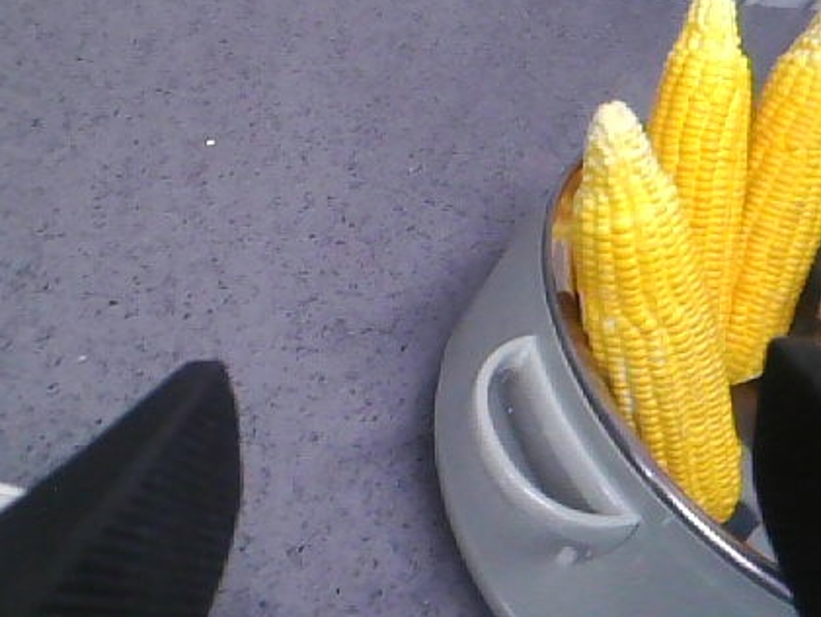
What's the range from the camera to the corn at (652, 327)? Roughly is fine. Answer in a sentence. The camera's distance to the corn at (652, 327) comes out to 326 millimetres.
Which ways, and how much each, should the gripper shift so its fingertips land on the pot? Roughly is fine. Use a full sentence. From the current fingertip position, the pot is reached by moving 42 millimetres to the right, 170 millimetres down and 144 millimetres forward.
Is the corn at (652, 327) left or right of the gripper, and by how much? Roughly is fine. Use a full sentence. The lateral shift required before the jaws line up with the corn at (652, 327) is 57 millimetres to the right.
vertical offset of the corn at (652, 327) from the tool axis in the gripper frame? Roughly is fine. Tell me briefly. It's 97 millimetres down.
